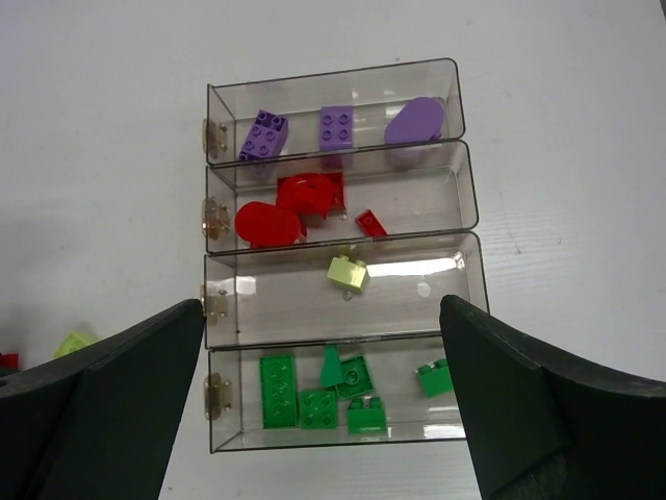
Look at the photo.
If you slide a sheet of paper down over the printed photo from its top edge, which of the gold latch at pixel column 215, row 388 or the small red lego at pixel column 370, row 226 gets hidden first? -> the small red lego
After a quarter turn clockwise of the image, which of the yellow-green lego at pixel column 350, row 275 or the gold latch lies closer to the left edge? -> the gold latch
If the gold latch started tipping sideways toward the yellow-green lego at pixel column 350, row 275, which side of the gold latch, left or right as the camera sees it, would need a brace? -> right
